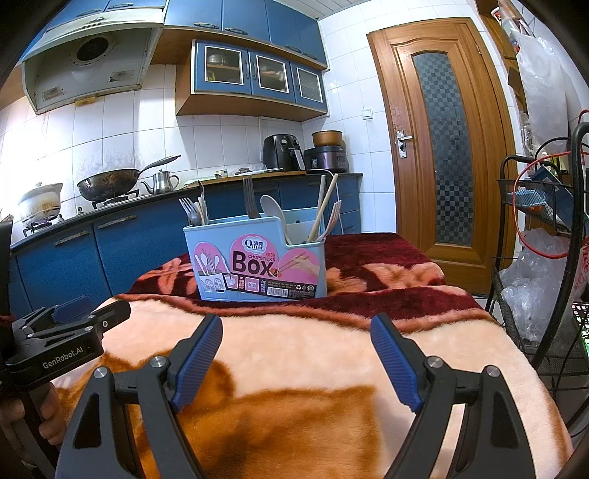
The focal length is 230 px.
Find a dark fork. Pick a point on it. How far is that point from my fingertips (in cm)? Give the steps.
Where the fingertips would meet: at (297, 318), depth ≈ 12.9 cm
Dark fork: at (250, 197), depth ≈ 26.0 cm
Ahead = object depth - fingertip depth = 26.0 - 12.9 = 13.1 cm
Right of the fingertips ≈ -5.4 cm
Down from the fingertips ≈ -10.6 cm
Total distance = sqrt(ahead^2 + right^2 + down^2) = sqrt(13.1^2 + (-5.4)^2 + (-10.6)^2) = 17.7 cm
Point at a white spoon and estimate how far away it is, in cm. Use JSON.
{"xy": [272, 210], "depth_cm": 29.9}
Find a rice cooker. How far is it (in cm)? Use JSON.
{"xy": [328, 153], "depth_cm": 142.2}
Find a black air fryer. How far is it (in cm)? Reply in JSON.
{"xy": [282, 151], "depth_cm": 127.9}
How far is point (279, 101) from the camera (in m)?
1.210
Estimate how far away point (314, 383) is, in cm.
15.0
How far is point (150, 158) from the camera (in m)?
1.009
